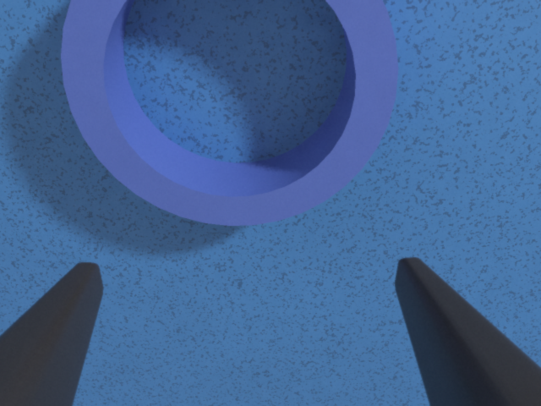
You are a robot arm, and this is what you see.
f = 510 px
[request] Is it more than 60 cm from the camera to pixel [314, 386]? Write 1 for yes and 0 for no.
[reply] 0
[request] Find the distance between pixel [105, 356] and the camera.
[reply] 25.8 cm
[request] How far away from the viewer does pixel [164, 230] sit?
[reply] 21.4 cm
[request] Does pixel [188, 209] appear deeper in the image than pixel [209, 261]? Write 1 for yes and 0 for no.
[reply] 0
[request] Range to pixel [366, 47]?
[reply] 14.8 cm
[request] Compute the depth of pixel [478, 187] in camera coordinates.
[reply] 20.2 cm
